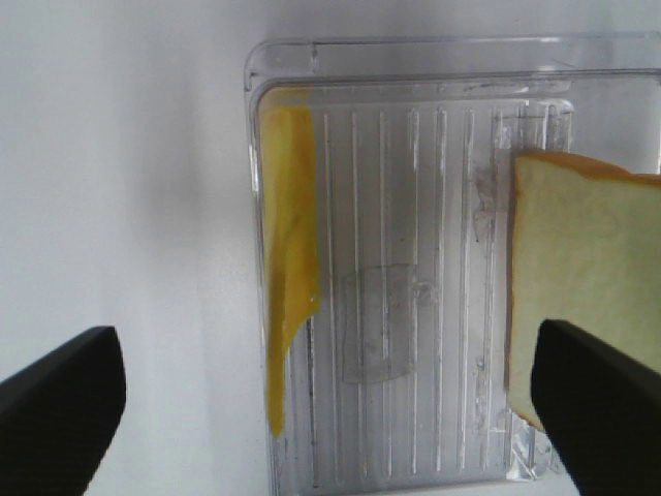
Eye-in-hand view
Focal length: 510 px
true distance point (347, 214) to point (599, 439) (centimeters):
13
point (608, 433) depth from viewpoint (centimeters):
9
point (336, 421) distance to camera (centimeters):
22
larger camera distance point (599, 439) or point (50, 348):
point (50, 348)
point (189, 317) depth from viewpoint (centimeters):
21
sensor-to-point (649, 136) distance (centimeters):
21
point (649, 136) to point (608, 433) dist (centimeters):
16
